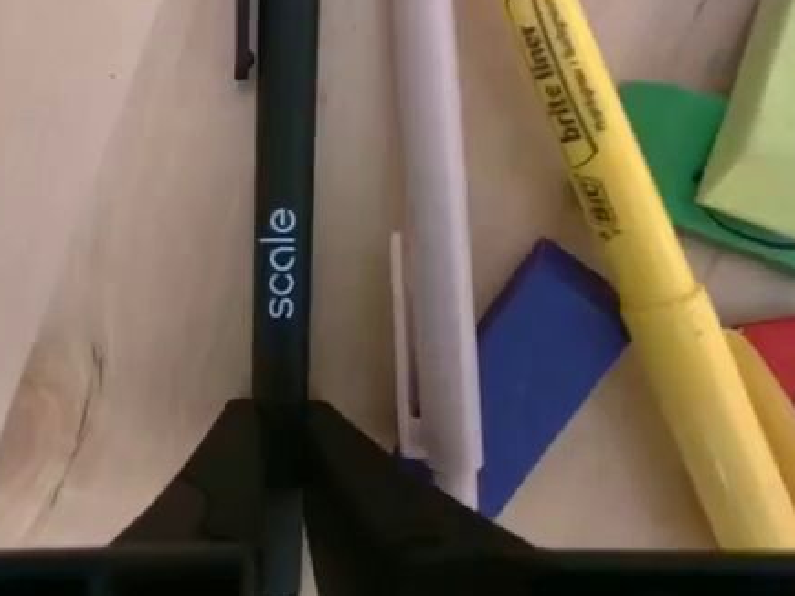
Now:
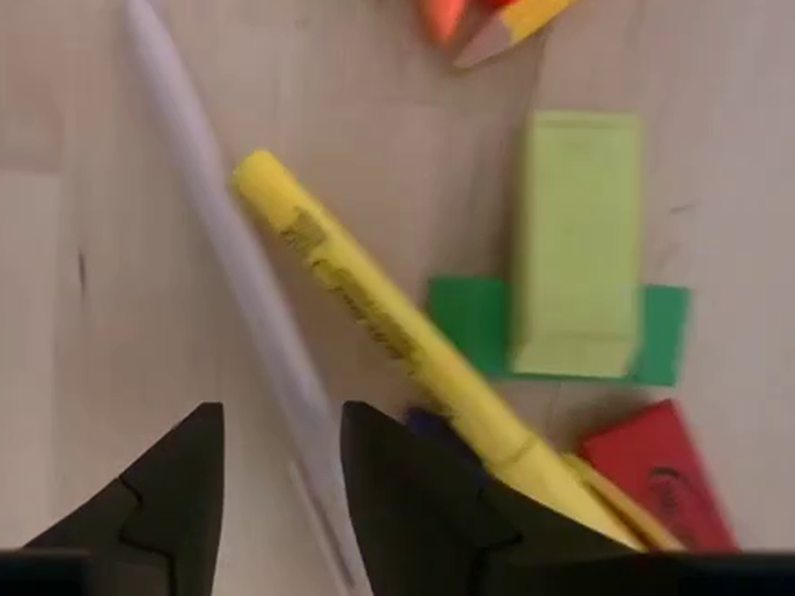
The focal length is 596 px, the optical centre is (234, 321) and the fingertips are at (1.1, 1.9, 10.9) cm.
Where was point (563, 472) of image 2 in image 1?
[721, 340]
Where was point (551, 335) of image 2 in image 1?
[767, 158]
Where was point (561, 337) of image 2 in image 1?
[780, 163]
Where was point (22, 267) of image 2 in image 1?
out of view
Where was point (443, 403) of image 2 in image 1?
[609, 213]
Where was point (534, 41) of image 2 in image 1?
out of view
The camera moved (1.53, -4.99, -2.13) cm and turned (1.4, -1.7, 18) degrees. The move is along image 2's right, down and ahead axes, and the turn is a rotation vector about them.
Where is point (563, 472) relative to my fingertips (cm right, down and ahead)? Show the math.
Same point in image 1: (721, 340)
Lens distortion: small
Without the rotation = (721, 340) rotated by (-1.4, 1.7, -18) degrees = (734, 197)
Parallax in y = 197 − 472 = -275 px
Pixels from centre = 197 − 321 = -124 px
Depth = (focal length × move down − pixels from centre × move ahead) ÷ parallax = (596 × (-4.99) − (-124) × (-2.13)) ÷ (-275) = (-2974.04 − 264.12) ÷ (-275) = -3238.16 ÷ (-275) = 11.8 cm
Right of the camera = (x − centre x) × depth ÷ focal length = (563 − 234) × 11.8 ÷ 596 = 6.5 cm
Down from the camera = (y − centre y) × depth ÷ focal length = (472 − 321) × 11.8 ÷ 596 = 3.0 cm
Offset = (right, down, depth) − fingertips = (6.5, 3.0, 11.8) − (1.1, 1.9, 10.9) = (5.4, 1.1, 0.9) cm
Would the fingertips close on that exact spot? no
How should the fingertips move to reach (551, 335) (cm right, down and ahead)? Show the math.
Same point in image 1: (767, 158)
Lens distortion: small
Without the rotation = (767, 158) rotated by (-1.4, 1.7, -18) degrees = (718, 8)
Parallax in y = 8 − 335 = -327 px
Pixels from centre = 8 − 321 = -313 px
Depth = (focal length × move down − pixels from centre × move ahead) ÷ parallax = (596 × (-4.99) − (-313) × (-2.13)) ÷ (-327) = (-2974.04 − 666.69) ÷ (-327) = -3640.73 ÷ (-327) = 11.1 cm
Right of the camera = (x − centre x) × depth ÷ focal length = (551 − 234) × 11.1 ÷ 596 = 5.9 cm
Down from the camera = (y − centre y) × depth ÷ focal length = (335 − 321) × 11.1 ÷ 596 = 0.3 cm
Offset = (right, down, depth) − fingertips = (5.9, 0.3, 11.1) − (1.1, 1.9, 10.9) = (4.8, -1.6, 0.2) cm
Would the fingertips close on that exact spot? maybe
